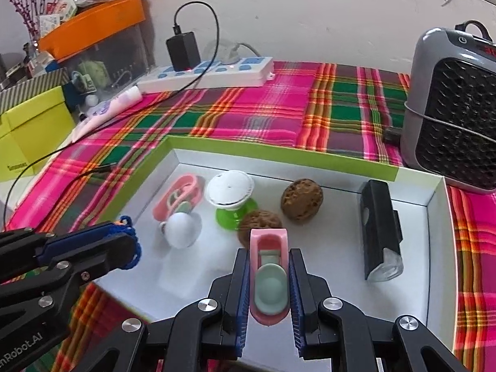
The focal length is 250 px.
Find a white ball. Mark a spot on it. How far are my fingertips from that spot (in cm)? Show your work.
Where the fingertips would meet: pixel (268, 262), depth ≈ 12.9 cm
White ball: pixel (182, 230), depth ≈ 16.5 cm
Forward = object depth - fingertip depth = 16.5 - 12.9 = 3.6 cm
Right of the fingertips ≈ -5.9 cm
Down from the fingertips ≈ -1.1 cm
Distance = √(forward² + right² + down²) = √(3.6² + (-5.9)² + (-1.1)²) = 7.0 cm
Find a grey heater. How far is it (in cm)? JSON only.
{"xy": [471, 112], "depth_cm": 13.0}
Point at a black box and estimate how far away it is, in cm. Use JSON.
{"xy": [382, 232], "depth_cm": 13.7}
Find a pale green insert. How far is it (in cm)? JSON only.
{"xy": [269, 279], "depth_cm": 10.2}
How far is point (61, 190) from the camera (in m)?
0.250
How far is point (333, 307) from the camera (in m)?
0.076
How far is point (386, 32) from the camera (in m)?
0.367
